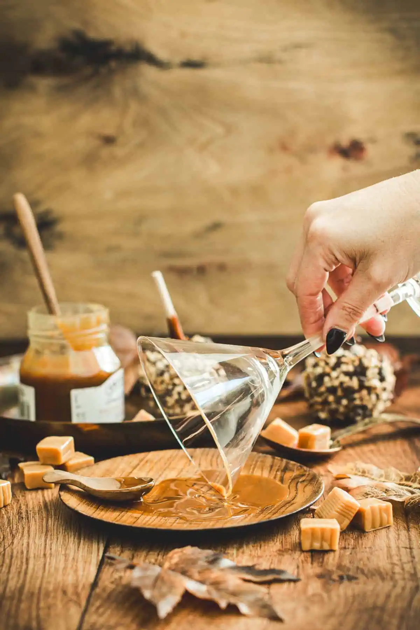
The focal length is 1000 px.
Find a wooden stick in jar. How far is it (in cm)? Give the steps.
Location: (36, 252)
Endpoints: (18, 193), (57, 316)
Apparent size = √((57 - 18)² + (316 - 193)²) = 129 px
Physical size ≈ 10.6 cm
Depth = focal length × physical size / apparent size = 1000 × 10.6 / 129 = 82.2 cm
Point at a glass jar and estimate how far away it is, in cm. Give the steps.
Location: (70, 368)
Endpoints: (63, 303), (78, 422)
Apparent size = √((78 - 63)² + (422 - 303)²) = 120 px
Physical size ≈ 9.4 cm
Depth = focal length × physical size / apparent size = 1000 × 9.4 / 120 = 78.3 cm
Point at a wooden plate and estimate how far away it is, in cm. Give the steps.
Location: (182, 467)
Endpoints: (60, 492), (322, 484)
Apparent size = √((322 - 60)² + (492 - 484)²) = 262 px
Physical size ≈ 17.6 cm
Depth = focal length × physical size / apparent size = 1000 × 17.6 / 262 = 67.2 cm
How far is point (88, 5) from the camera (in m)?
1.097
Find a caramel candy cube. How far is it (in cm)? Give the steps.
Location: (338, 507)
Endpoints: (315, 511), (358, 504)
Apparent size = √((358 - 315)² + (511 - 504)²) = 44 px
Physical size ≈ 2.8 cm
Depth = focal length × physical size / apparent size = 1000 × 2.8 / 44 = 63.6 cm
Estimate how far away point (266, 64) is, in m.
1.108
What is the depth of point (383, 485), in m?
0.685
